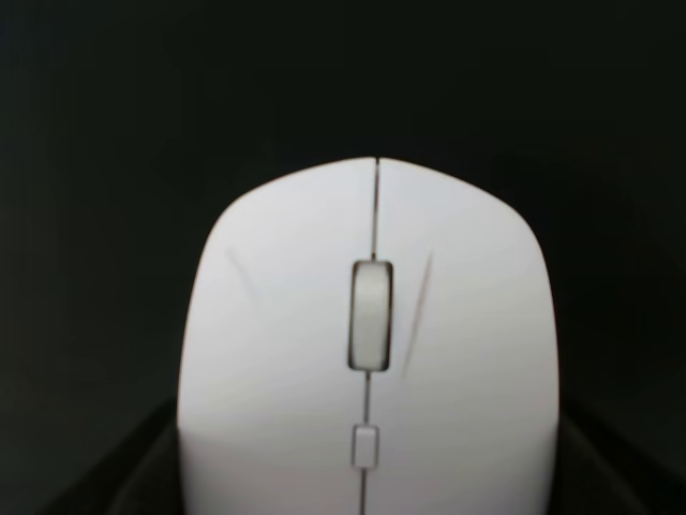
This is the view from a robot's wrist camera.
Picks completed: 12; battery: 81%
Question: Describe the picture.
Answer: A white computer mouse with a scroll wheel and a small button below it sits against a very dark background, with a couple of faint marks on its surface.

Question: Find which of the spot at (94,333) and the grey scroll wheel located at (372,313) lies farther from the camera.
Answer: the spot at (94,333)

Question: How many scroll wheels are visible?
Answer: Just one

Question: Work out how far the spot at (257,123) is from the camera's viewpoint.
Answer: 0.150 metres

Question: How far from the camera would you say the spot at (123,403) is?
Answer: 0.163 metres

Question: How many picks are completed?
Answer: 12 picks

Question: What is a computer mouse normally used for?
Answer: It is used to move a pointer and click on things on a computer screen.

